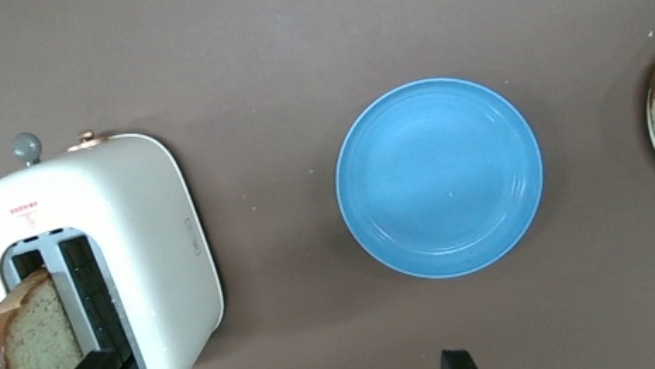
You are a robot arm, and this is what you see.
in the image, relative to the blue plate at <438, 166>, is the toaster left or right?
left

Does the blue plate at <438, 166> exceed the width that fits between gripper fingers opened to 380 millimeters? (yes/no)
no

